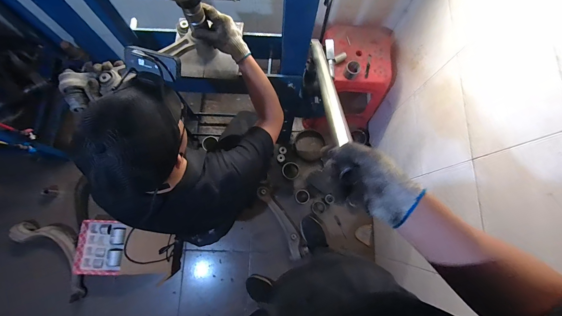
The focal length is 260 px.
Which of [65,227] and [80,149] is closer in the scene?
[80,149]

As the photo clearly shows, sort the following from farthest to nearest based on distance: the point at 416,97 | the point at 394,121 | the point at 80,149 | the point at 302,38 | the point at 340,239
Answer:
the point at 340,239 → the point at 394,121 → the point at 416,97 → the point at 302,38 → the point at 80,149

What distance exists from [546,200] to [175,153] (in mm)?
708

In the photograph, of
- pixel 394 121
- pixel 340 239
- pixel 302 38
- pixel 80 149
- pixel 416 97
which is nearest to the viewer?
pixel 80 149

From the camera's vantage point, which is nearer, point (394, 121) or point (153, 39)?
point (153, 39)

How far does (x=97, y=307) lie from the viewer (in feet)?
3.894

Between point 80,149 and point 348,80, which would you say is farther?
point 348,80

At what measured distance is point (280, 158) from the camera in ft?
4.305

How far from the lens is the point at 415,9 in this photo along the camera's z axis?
0.997 m

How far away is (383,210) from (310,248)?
0.951m

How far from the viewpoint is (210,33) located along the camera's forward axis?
65.1cm

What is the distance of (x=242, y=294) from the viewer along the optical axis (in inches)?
48.21

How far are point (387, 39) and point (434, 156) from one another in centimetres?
53.8

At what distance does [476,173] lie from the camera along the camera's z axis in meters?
0.663

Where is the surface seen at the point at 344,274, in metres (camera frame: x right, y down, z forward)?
(0.117, 0.216, 0.482)

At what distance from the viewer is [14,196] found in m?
1.215

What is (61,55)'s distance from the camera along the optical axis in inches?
50.18

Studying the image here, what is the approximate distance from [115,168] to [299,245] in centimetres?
95.9

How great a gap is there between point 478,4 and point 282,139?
33.92 inches

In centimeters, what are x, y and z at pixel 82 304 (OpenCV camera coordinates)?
(-89.1, 65.7, 116.8)

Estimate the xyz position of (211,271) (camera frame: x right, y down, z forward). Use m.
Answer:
(-0.326, 0.532, 1.226)

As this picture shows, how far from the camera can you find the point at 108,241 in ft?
3.919

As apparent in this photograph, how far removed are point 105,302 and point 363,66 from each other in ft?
5.055
